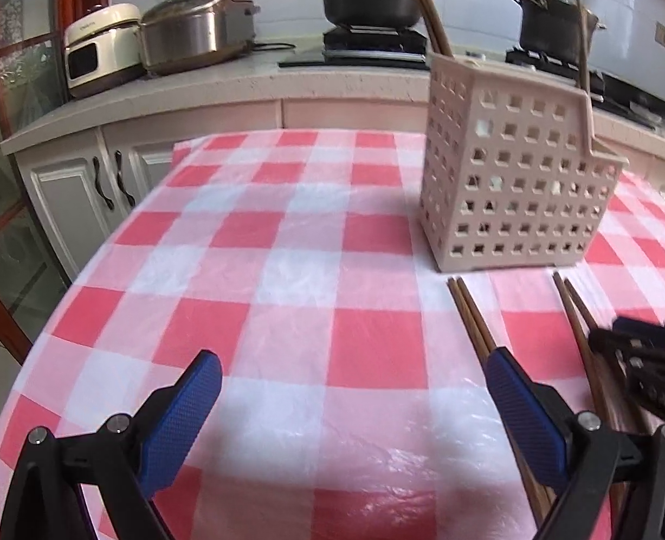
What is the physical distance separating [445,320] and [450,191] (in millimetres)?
84

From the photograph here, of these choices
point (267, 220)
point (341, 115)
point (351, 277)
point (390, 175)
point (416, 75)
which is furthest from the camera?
point (341, 115)

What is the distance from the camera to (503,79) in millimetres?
141

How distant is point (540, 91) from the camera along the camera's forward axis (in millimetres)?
143

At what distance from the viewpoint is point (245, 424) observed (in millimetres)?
158

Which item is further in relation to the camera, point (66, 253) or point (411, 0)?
point (66, 253)

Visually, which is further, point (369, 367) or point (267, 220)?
point (267, 220)

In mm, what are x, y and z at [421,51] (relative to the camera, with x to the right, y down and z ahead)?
(178, -452, 566)

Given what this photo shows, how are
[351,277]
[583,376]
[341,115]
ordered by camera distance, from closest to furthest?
[583,376] < [351,277] < [341,115]

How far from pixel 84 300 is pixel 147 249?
77 millimetres

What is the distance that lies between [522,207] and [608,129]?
0.45m

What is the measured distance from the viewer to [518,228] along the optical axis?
21.0cm

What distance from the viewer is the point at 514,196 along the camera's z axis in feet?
0.63

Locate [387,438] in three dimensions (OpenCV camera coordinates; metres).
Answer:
(0.026, 0.085, 0.151)

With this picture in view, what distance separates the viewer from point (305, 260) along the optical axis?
0.836 feet

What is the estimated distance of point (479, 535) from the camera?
0.347 feet

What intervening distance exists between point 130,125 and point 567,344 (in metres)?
0.69

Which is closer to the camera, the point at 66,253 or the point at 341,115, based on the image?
the point at 341,115

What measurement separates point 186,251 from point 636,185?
683 millimetres

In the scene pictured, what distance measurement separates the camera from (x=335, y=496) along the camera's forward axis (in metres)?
0.13

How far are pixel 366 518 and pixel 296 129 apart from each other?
506 mm

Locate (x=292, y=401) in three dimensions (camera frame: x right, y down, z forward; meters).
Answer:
(-0.022, 0.070, 0.169)

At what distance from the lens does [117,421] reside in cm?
6.9
